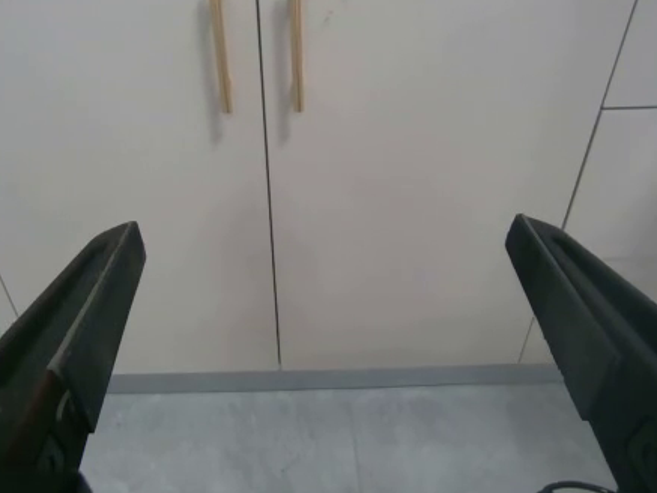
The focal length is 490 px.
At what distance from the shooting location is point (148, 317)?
73.2cm

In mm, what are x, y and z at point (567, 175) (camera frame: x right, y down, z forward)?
(307, -92, 650)

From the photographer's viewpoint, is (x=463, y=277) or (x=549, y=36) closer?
(x=549, y=36)

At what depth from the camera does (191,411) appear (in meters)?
0.877

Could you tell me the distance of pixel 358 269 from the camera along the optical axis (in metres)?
0.713

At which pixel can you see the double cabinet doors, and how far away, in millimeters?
(262, 146), 591 millimeters

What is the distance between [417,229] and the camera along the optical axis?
26.73 inches

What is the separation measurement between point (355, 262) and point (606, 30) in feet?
1.310

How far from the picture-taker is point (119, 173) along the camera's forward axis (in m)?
0.593

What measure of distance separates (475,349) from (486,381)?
0.523ft

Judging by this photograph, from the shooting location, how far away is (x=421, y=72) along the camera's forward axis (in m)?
0.558

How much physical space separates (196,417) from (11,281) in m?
0.395

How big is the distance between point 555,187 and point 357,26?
33.8 centimetres

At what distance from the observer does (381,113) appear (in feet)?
1.907

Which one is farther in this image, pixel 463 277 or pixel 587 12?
pixel 463 277

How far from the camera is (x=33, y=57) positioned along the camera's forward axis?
0.507 meters

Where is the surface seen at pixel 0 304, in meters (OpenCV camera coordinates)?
(-0.493, 0.087, 0.689)

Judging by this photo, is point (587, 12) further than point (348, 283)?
No
